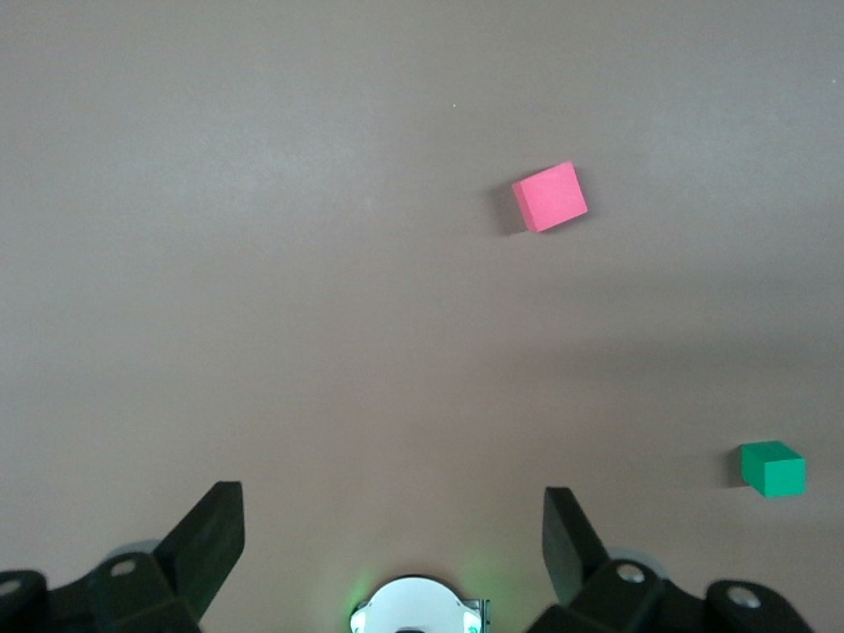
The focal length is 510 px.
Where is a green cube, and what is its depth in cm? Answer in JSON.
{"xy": [772, 467], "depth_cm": 62.9}
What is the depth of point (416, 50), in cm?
58.5
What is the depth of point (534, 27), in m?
0.576
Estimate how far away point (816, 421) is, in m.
0.667
